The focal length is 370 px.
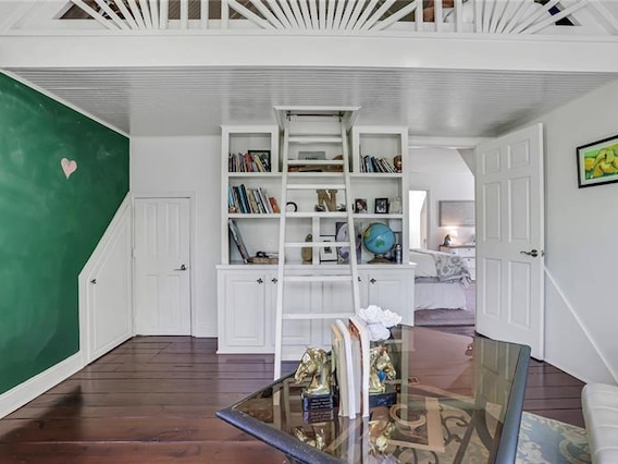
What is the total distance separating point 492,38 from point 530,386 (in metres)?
2.44

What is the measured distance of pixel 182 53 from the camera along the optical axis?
2.26m

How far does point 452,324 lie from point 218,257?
111 inches

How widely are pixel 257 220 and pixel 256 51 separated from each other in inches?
76.7

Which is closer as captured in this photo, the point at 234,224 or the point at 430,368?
the point at 430,368

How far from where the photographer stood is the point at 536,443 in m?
1.97

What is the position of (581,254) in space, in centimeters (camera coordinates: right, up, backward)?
(211, -17, -279)

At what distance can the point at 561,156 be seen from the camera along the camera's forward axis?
2.99 metres

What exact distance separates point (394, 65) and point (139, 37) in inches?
61.8

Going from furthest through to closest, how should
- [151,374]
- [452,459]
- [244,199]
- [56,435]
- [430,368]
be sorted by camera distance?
[244,199]
[151,374]
[56,435]
[430,368]
[452,459]

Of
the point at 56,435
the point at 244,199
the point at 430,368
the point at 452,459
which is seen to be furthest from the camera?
the point at 244,199

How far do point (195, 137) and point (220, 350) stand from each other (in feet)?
7.34

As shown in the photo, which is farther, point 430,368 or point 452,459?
point 430,368

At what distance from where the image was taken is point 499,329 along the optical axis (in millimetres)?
3562

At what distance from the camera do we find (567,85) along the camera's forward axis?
2550 millimetres

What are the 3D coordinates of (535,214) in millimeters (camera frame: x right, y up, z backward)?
(1962, 155, -3129)

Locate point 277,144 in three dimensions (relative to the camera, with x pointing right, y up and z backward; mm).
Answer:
(-302, 860, -3609)

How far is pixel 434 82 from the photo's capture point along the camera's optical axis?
2519mm

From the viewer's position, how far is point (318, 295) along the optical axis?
3.46m

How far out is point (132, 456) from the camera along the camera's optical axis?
191 centimetres

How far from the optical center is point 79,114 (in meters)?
3.15

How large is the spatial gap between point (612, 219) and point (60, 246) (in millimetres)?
4089
